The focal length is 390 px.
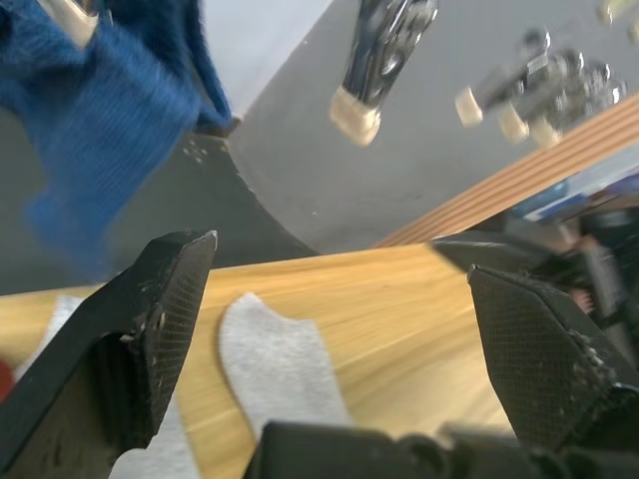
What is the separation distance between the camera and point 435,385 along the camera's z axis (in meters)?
0.347

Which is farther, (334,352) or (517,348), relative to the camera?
(334,352)

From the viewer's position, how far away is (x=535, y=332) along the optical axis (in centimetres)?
7.6

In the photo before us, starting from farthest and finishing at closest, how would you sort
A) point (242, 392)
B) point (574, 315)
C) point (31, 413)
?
point (242, 392), point (574, 315), point (31, 413)

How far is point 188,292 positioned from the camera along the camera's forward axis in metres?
0.082

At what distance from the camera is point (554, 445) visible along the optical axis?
0.069 m

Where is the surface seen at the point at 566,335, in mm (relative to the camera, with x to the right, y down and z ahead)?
(44, 17, 68)

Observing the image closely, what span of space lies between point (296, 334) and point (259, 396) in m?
0.055

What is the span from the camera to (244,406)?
0.812 feet

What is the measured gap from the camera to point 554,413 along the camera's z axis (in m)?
0.069

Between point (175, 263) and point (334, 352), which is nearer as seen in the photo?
point (175, 263)

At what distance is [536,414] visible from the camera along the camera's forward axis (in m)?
0.075

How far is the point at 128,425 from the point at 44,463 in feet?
0.050

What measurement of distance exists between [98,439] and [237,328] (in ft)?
0.708

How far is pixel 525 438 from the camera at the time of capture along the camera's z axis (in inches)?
3.02

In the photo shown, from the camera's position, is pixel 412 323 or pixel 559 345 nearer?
pixel 559 345

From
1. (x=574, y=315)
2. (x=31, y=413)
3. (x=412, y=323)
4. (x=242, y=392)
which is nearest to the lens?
(x=31, y=413)

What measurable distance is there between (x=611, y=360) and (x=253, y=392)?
22.6 centimetres

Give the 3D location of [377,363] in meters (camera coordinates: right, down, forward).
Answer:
(0.049, 0.104, 0.322)

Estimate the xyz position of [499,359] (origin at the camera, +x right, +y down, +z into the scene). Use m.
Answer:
(0.042, 0.028, 0.090)

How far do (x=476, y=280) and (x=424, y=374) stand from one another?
0.893ft

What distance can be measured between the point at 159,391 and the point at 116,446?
12 millimetres

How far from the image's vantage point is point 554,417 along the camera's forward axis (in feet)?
0.228
